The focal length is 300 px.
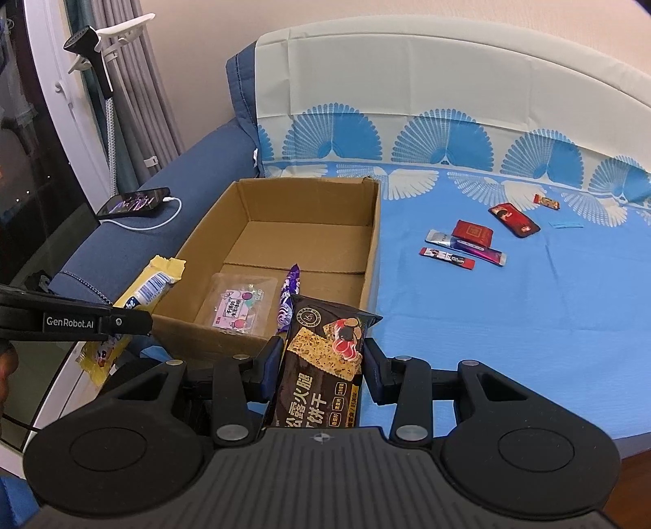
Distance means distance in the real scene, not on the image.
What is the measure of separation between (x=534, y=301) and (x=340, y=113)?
62.8cm

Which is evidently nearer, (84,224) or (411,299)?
(411,299)

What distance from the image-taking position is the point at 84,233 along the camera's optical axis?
1142mm

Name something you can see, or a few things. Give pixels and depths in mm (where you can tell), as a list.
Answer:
- dark biscuit packet [326,358]: 129 mm
- dark red bar [515,220]: 569 mm
- small candy [547,202]: 591 mm
- purple wrapper [288,301]
- silver-purple stick [464,246]: 540 mm
- red-black stick [448,257]: 527 mm

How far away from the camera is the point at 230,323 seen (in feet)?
1.414

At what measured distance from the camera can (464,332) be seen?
0.420 m

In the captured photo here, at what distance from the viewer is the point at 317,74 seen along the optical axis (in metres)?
0.667

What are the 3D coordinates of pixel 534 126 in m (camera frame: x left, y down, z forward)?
(-0.549, -0.380, 0.583)

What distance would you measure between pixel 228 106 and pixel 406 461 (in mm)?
1181

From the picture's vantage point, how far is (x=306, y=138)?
0.774m

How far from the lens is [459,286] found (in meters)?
0.483

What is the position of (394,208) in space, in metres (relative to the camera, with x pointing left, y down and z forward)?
(-0.160, -0.143, 0.661)

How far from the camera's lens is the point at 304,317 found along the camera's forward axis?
14.7cm

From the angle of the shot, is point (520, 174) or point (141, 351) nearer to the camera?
point (141, 351)

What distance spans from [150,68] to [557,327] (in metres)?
1.429

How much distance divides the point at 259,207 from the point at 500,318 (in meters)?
0.499

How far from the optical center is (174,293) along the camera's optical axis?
1.364 ft

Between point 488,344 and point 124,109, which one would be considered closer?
point 488,344
